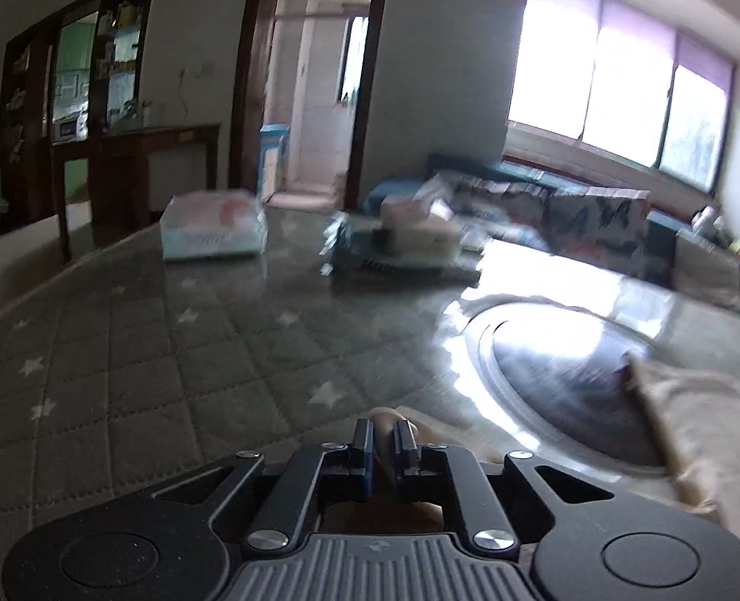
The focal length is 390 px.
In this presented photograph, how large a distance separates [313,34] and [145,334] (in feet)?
15.394

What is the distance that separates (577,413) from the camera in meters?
0.259

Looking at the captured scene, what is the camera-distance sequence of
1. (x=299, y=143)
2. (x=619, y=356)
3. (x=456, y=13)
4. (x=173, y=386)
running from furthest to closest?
(x=299, y=143)
(x=456, y=13)
(x=619, y=356)
(x=173, y=386)

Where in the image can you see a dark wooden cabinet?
(134,167)

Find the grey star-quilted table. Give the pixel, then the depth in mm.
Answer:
(144, 344), 268 mm

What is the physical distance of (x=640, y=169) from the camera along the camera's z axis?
2.274 metres

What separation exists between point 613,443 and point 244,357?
282mm

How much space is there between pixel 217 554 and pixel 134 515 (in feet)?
0.073

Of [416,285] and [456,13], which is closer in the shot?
[416,285]

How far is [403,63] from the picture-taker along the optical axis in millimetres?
1867

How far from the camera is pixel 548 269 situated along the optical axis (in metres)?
0.557

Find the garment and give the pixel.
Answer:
[718,438]

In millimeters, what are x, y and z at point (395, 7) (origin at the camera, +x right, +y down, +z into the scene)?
(128, -1657, 1705)

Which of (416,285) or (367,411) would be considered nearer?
(367,411)

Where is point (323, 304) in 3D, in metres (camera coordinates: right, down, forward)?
(-0.043, 0.004, 0.359)

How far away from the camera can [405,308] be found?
37.1 centimetres

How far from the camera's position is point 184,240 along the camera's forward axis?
16.26 inches

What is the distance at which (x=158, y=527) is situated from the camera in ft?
0.181

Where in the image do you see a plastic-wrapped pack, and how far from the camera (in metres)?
(215, 224), 0.422 metres

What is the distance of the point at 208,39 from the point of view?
6.515ft

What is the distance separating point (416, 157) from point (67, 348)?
2.087 meters
